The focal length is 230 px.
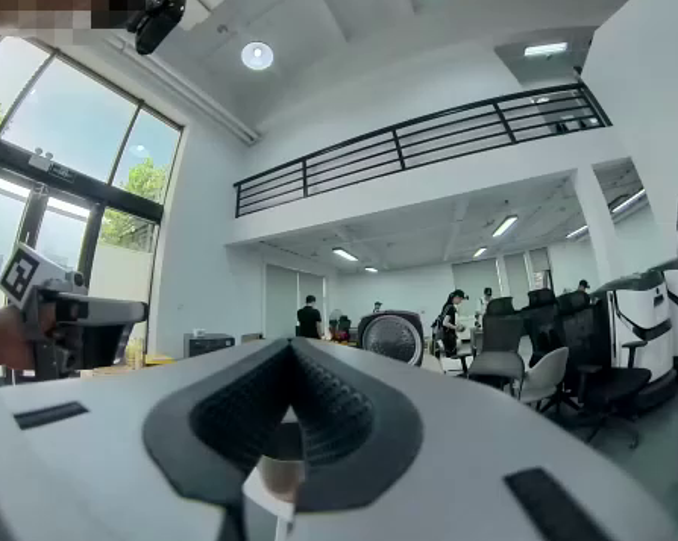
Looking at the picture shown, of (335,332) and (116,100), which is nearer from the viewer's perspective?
(116,100)

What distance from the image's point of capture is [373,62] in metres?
3.11

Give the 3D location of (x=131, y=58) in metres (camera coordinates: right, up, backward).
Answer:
(-3.138, 3.227, -1.675)

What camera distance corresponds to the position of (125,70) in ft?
5.67

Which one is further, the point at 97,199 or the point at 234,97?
the point at 234,97

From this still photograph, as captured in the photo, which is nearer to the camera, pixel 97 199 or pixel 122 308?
pixel 122 308

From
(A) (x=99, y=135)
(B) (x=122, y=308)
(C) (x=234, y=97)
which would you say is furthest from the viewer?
(C) (x=234, y=97)

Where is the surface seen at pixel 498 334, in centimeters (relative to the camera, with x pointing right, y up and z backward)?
(163.6, -68.8, -220.3)

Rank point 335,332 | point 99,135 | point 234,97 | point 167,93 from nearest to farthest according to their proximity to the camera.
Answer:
point 99,135 → point 167,93 → point 234,97 → point 335,332

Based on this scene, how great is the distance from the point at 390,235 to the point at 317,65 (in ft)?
12.36

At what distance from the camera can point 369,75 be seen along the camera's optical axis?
10.568 feet

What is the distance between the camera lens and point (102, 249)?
2100mm

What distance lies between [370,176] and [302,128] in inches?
72.17

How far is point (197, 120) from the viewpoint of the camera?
10.485ft

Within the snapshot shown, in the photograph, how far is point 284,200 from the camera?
3692 mm

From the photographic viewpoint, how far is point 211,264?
3.56 metres

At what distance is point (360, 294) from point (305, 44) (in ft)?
21.73

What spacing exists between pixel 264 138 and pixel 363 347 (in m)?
4.69

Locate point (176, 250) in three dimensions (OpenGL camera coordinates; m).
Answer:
(-2.467, 0.232, -2.962)

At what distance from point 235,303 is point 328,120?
3819 mm

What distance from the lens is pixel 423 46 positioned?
273.9 centimetres

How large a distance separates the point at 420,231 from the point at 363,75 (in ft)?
10.21

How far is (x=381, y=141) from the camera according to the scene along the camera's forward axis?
310.5 cm
